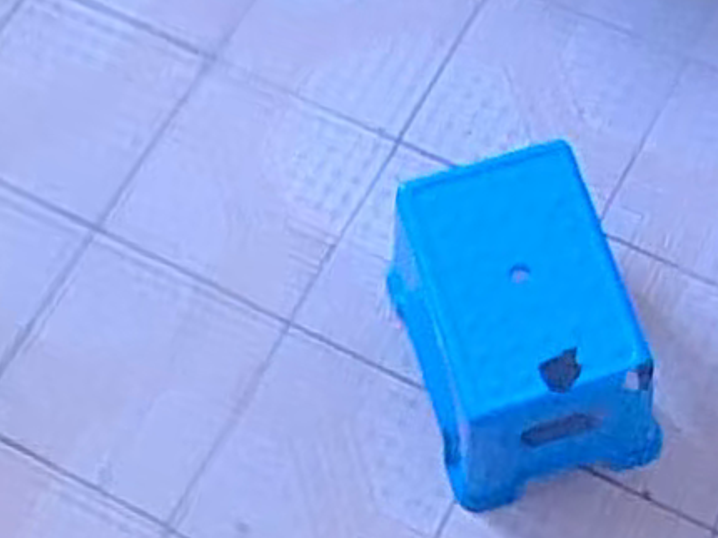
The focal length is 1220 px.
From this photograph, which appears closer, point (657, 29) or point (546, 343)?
point (546, 343)

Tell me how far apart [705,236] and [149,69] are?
766mm

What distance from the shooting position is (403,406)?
1488 millimetres

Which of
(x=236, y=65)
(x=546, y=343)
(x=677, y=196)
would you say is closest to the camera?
(x=546, y=343)

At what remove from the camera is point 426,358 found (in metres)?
1.382

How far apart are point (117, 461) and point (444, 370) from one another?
0.451m

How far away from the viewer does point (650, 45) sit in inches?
63.05

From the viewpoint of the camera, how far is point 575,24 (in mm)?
1638

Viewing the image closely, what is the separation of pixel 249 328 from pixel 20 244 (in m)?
0.310

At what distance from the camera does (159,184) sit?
163.4 cm

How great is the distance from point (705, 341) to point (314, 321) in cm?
48.4

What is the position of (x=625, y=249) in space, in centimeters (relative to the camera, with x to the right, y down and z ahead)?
(33.4, -2.4, 150.6)

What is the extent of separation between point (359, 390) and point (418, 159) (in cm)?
33.2

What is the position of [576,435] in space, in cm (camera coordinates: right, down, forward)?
(24.7, 18.8, 135.2)

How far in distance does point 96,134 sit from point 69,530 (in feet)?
1.705

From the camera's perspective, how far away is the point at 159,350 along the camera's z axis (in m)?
1.561

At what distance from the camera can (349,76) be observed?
167.1cm

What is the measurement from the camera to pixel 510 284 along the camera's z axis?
1298 millimetres

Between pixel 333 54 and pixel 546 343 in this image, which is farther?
pixel 333 54

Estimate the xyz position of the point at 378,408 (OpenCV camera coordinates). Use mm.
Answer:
(25, 171, 1488)

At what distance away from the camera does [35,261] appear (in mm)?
1600

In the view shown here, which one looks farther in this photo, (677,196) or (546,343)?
(677,196)

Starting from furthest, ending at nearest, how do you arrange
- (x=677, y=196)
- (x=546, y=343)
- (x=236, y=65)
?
1. (x=236, y=65)
2. (x=677, y=196)
3. (x=546, y=343)
